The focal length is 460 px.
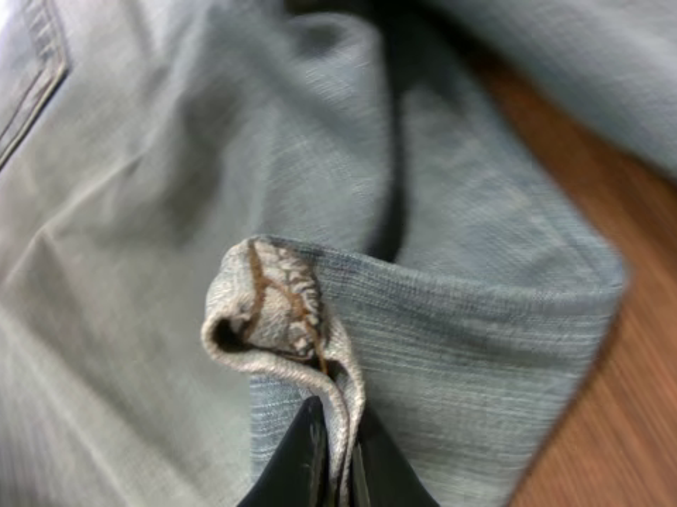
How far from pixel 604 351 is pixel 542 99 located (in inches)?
3.03

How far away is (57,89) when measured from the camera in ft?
0.609

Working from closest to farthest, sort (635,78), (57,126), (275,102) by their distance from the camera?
1. (635,78)
2. (275,102)
3. (57,126)

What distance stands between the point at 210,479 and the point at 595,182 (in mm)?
147

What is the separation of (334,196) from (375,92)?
35 millimetres

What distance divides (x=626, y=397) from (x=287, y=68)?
0.141 metres

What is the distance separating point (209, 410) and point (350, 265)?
0.229 feet

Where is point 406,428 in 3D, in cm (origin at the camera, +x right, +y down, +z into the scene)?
(1.9, 4.8, 12.5)

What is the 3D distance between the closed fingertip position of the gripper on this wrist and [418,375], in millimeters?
36

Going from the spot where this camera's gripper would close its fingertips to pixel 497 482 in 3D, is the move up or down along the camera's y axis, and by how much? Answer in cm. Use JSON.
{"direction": "down", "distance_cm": 2.7}

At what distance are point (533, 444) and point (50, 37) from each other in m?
0.235

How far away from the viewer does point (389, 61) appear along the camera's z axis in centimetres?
15.1

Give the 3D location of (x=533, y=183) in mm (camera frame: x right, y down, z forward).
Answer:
(58, -21, 134)

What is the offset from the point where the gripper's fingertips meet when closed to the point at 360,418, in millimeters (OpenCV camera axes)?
(2, -5, -15)

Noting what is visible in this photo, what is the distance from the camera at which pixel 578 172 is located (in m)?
0.133

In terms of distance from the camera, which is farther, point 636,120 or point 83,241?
point 83,241

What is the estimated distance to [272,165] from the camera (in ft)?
0.498

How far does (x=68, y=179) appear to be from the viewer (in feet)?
0.578

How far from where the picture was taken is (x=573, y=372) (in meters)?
0.121

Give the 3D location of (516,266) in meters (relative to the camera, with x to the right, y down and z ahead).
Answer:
(0.051, 0.004, 0.130)

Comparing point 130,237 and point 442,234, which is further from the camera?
point 130,237

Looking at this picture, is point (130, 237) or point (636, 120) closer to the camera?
point (636, 120)

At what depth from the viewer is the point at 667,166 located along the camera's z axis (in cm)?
12.5

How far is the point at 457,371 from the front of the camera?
0.407ft

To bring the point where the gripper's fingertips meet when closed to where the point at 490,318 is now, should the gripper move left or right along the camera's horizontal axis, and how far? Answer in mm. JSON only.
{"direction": "right", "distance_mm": 39}

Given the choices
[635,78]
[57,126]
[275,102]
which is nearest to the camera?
[635,78]

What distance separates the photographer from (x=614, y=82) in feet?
0.406
